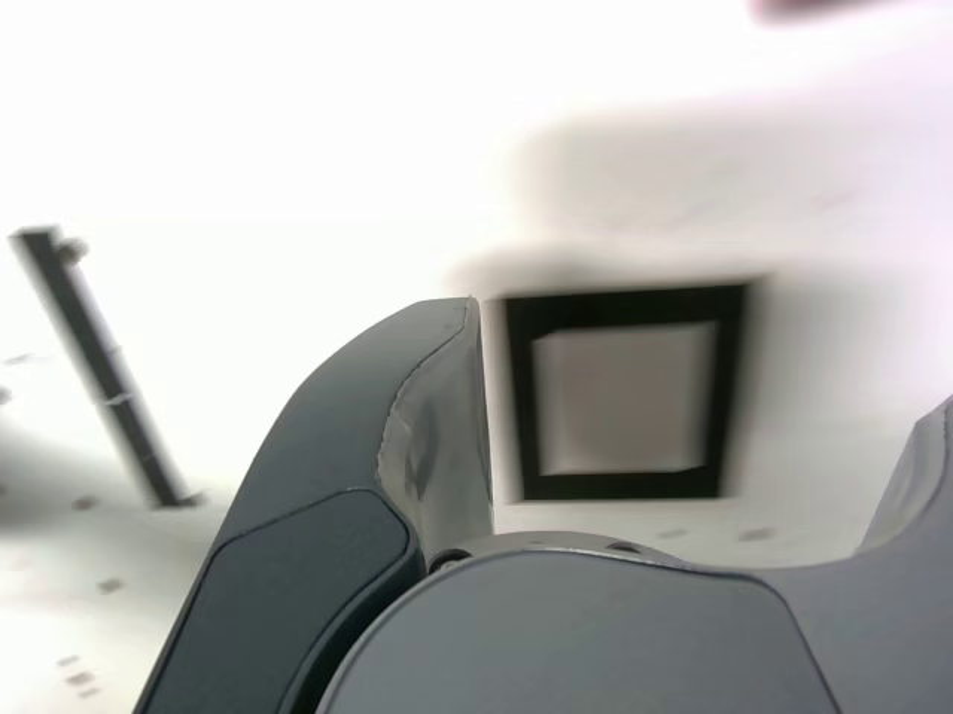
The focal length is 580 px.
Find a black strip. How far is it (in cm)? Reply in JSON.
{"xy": [37, 241], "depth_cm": 23.3}
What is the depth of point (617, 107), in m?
0.186
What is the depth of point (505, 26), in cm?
17.8
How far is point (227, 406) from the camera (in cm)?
26.4
